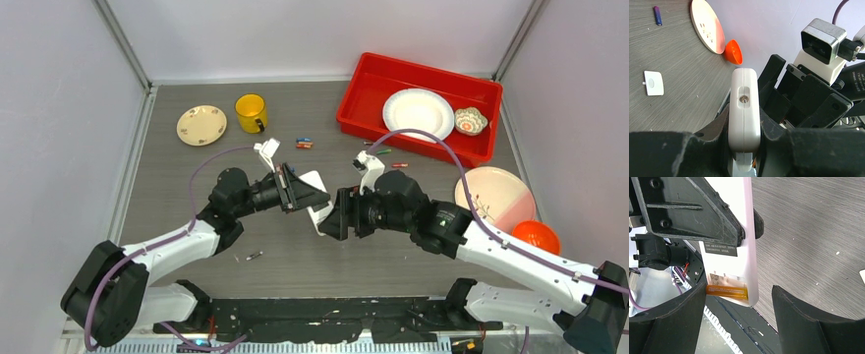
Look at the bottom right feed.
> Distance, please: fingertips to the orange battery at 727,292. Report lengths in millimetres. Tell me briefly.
17 mm in a straight line.
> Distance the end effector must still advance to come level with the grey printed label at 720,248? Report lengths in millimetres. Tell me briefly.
About 9 mm, forward only.
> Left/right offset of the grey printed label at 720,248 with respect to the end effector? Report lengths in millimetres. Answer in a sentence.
My estimate is 14 mm to the left.
